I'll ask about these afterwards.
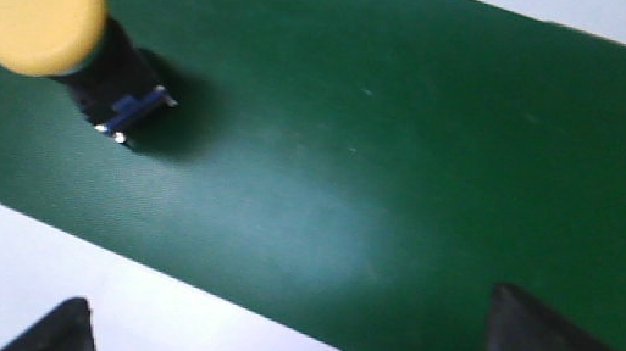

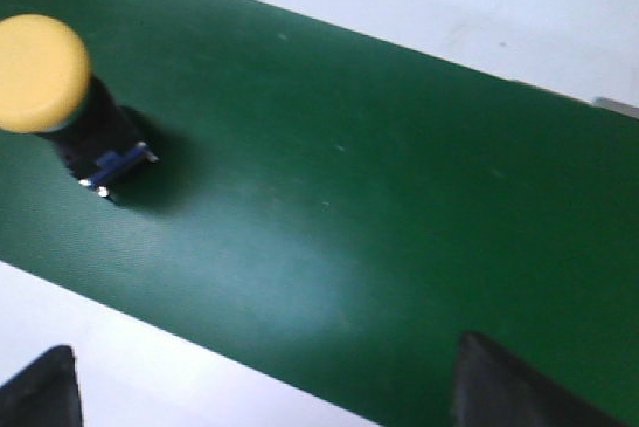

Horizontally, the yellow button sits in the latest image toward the left.
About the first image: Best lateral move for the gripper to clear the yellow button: right.
